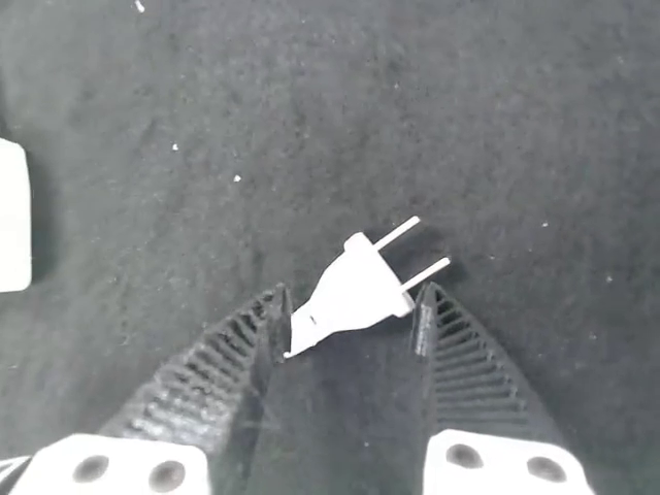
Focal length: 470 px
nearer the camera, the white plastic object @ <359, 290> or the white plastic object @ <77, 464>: white plastic object @ <77, 464>
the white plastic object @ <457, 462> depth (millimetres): 76
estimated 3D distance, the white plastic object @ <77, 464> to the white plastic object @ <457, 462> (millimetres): 60
